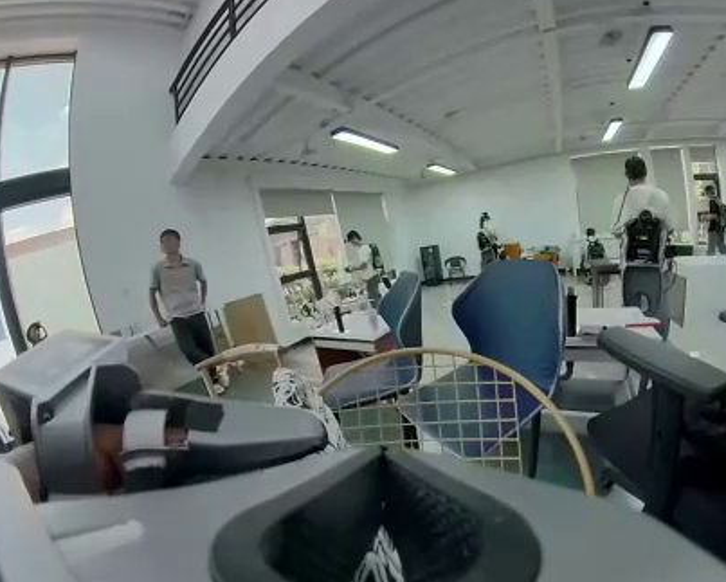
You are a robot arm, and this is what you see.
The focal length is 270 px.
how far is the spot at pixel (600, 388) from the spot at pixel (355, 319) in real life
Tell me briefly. approx 1.47 m
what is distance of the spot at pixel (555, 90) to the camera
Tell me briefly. 2.28 m.
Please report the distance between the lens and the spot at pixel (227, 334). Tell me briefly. 3.25 m, roughly.
